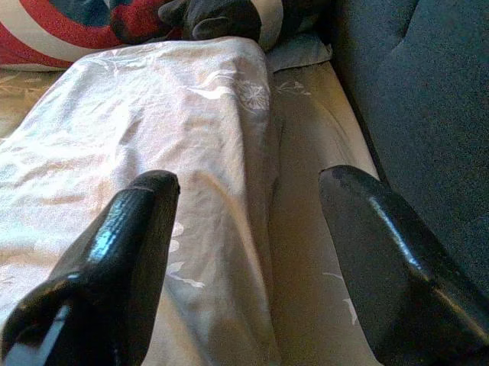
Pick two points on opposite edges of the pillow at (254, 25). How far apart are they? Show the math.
True span ~ 29.6 cm
Endpoints: (170, 25), (312, 25)
Span in pixels = 312 - 170 = 142 px
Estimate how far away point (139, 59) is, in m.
0.513
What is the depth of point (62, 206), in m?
0.309
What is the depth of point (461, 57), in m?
0.273
